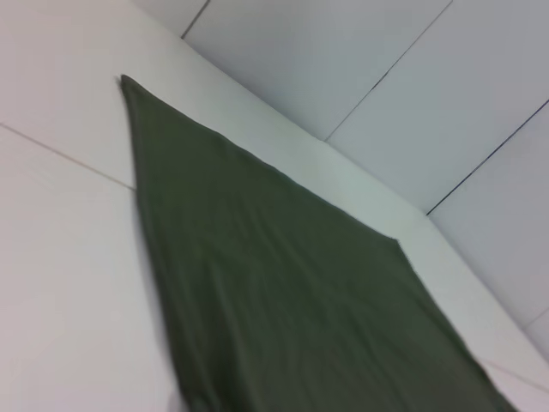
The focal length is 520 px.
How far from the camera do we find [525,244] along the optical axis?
1.131m

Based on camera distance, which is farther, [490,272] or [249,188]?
[490,272]

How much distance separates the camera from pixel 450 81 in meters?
1.118

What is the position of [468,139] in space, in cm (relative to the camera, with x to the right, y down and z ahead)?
(46.5, -16.3, 122.4)

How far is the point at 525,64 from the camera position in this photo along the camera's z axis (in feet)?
3.730

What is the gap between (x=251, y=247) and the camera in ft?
1.613

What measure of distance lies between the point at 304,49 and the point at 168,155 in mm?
559

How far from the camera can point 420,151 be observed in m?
1.214

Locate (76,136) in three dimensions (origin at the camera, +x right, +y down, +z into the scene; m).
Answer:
(-0.159, -0.060, 0.436)

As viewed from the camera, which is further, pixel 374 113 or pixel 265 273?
pixel 374 113

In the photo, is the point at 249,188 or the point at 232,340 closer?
the point at 232,340

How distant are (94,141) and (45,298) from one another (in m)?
0.202

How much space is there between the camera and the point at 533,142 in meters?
1.204

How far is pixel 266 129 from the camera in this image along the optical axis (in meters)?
0.874

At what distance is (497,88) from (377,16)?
0.354m

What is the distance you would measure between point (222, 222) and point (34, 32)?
0.906 feet

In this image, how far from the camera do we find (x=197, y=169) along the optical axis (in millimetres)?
542

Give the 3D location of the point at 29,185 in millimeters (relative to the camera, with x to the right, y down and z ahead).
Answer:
(-157, -15, 347)

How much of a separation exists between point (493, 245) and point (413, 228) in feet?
0.752

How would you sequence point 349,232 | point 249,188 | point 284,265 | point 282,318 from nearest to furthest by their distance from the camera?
point 282,318
point 284,265
point 249,188
point 349,232

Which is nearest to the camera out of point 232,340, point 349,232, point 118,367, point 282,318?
point 118,367

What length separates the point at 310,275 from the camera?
53.5 cm

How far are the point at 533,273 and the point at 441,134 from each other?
1.172ft
